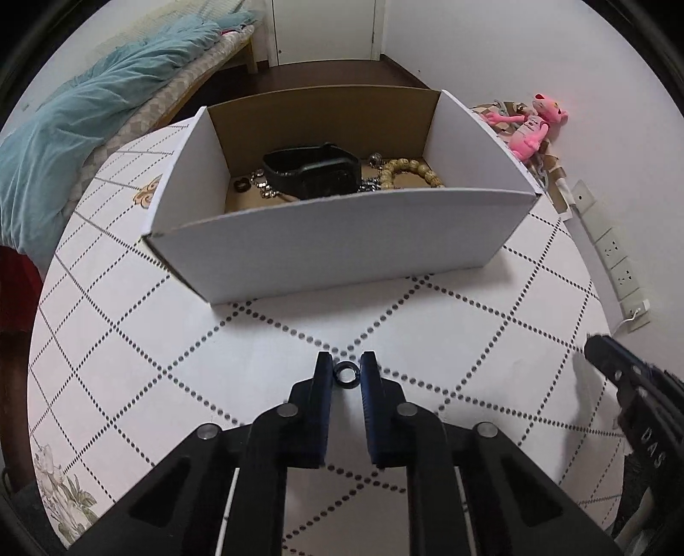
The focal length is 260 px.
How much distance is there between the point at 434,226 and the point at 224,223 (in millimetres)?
87

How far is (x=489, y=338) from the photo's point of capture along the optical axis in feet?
0.451

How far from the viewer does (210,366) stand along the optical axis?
127 millimetres

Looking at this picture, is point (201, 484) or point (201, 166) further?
point (201, 166)

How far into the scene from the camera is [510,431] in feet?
0.369

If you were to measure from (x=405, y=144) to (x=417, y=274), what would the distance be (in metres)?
0.118

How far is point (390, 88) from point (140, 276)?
0.741 ft

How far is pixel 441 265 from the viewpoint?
146 millimetres

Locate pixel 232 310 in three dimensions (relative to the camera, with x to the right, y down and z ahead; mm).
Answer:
(-64, 11, 141)

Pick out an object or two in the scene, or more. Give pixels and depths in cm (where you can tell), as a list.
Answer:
- small black ring (346,375)
- beaded bracelet (411,167)
- black watch (311,169): 14.7 cm
- bed (86,111)
- open white cardboard box (342,239): 10.8 cm
- table (128,342): 12.8 cm

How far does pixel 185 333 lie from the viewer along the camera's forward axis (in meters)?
0.134

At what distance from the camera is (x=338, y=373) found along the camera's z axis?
0.128m

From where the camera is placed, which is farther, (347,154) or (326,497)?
(347,154)

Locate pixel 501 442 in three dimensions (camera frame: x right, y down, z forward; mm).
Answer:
(43, 42, 54)

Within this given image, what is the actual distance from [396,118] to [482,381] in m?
0.190

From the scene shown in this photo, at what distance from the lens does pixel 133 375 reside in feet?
0.392

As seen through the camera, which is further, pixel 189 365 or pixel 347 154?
pixel 347 154

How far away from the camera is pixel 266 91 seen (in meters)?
1.224
